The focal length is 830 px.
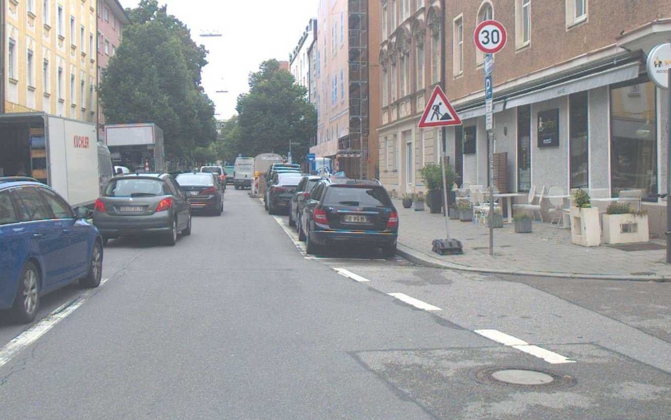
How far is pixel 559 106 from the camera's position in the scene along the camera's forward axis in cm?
2143

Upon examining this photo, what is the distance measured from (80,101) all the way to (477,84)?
3683 centimetres

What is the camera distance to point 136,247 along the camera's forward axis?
55.5 ft

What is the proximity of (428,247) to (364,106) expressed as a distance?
126 ft

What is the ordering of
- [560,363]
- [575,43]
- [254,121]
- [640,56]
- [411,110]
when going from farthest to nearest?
[254,121] > [411,110] > [575,43] > [640,56] > [560,363]

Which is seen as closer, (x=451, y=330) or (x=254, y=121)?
(x=451, y=330)

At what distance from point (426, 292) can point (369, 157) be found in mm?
40355

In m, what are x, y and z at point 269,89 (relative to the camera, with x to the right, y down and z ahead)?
(-6.24, -10.82, 77.60)

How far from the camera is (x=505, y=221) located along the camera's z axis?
21920 millimetres

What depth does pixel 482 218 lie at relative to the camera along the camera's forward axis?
24.0 metres

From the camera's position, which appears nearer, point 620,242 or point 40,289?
point 40,289

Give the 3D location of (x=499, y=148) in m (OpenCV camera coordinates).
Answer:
(5.17, -1.84, 26.27)

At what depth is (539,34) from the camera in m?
22.5

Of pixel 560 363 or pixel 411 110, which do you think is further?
pixel 411 110

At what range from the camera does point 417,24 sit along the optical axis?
3709cm

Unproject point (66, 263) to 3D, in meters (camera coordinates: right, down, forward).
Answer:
(-3.15, 0.60, 9.59)

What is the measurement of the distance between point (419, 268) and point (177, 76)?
49.4 metres

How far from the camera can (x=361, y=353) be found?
23.2 feet

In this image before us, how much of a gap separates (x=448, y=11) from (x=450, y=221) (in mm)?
11624

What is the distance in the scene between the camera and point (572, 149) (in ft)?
67.5

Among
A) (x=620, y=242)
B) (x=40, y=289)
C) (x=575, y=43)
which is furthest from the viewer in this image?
(x=575, y=43)

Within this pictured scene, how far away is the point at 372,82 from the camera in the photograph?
50.9 metres

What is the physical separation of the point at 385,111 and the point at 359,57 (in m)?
10.4
